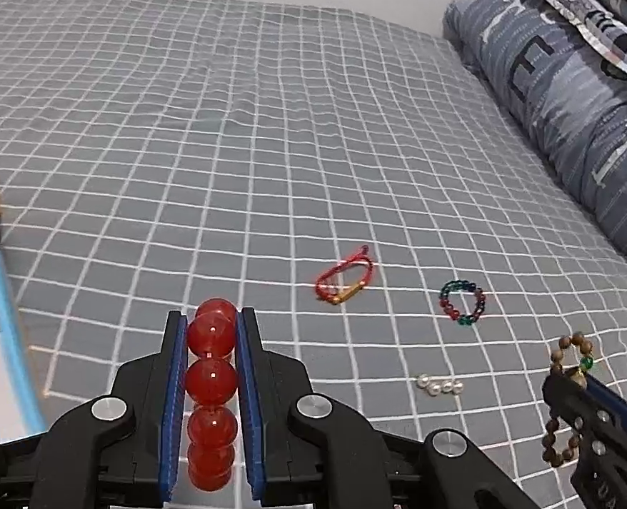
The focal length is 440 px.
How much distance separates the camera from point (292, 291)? Point (292, 291) sits about 42.7 centimeters away.
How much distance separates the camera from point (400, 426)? Point (400, 426) sits about 34.5 centimeters away.
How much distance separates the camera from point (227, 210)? Point (227, 210) sits about 49.7 centimeters away.
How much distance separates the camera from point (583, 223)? Point (583, 223) sits about 70.5 centimeters away.
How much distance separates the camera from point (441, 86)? Point (441, 86) sits about 96.5 centimeters away.
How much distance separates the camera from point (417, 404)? Point (417, 404) sits about 36.5 centimeters away.
